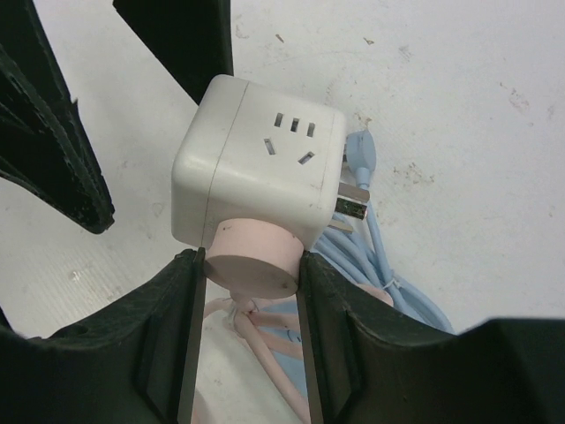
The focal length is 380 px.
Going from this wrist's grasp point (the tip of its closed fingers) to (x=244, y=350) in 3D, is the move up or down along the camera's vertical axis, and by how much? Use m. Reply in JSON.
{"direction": "down", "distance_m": 0.090}

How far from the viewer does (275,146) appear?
0.453 feet

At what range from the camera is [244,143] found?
13.5 cm

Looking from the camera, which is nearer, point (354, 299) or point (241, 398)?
point (354, 299)

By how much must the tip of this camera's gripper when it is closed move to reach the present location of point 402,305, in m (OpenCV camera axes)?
(0.105, 0.054, 0.155)

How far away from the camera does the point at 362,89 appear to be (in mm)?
382

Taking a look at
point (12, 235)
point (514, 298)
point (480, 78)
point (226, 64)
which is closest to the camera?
point (226, 64)

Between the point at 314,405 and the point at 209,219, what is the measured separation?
70mm

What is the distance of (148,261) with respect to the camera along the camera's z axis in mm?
312

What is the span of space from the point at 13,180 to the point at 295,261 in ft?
0.309

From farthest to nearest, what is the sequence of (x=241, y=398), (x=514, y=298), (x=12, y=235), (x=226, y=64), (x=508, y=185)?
1. (x=508, y=185)
2. (x=514, y=298)
3. (x=12, y=235)
4. (x=241, y=398)
5. (x=226, y=64)

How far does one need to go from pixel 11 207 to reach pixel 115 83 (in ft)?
0.486

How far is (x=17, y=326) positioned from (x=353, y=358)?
31.3 centimetres

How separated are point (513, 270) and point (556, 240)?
0.052 meters

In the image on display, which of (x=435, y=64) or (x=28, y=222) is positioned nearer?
(x=28, y=222)

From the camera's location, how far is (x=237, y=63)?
0.379 m

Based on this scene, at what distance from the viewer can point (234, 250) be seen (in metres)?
0.126

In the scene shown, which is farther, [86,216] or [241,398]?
[241,398]

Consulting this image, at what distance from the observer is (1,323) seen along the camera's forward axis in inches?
11.28

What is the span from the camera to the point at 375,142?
365 mm

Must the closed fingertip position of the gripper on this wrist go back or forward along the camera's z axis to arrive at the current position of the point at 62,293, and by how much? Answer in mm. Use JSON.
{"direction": "forward", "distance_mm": 149}

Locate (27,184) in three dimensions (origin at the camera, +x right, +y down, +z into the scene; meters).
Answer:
(-0.079, -0.009, 0.114)

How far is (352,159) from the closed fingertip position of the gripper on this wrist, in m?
0.197

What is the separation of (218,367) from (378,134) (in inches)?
9.82

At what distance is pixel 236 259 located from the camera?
0.414 feet

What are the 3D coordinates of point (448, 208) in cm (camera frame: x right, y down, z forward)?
(14.7, -0.3, 35.1)

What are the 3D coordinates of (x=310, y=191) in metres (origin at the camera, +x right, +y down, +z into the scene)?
(0.009, -0.007, 0.130)
